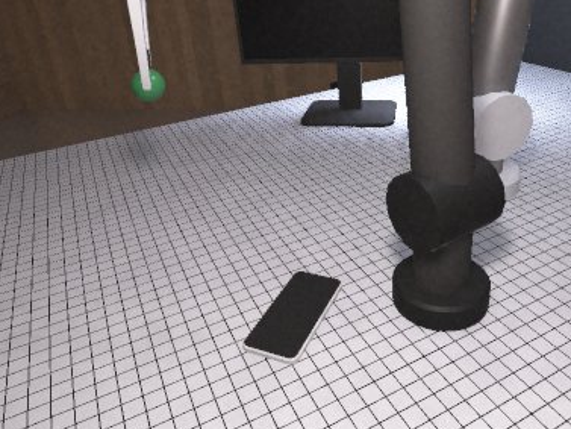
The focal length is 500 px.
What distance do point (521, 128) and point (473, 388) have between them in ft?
1.367

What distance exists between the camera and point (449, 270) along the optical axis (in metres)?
0.530

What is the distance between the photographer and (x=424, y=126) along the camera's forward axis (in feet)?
1.526

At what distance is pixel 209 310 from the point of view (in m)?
0.627

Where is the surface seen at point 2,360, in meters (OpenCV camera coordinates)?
(-0.312, 0.159, 0.597)

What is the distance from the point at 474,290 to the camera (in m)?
0.548

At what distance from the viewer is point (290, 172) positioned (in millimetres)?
936

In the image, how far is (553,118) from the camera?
3.397 feet

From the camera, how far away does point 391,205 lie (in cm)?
53.4

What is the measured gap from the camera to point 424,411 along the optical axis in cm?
46.9

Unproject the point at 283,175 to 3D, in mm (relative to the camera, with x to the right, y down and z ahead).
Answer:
(-1, -74, 928)

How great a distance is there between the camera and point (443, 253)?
52.0cm

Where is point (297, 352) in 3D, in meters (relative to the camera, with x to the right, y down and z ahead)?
(0.015, 0.145, 0.539)
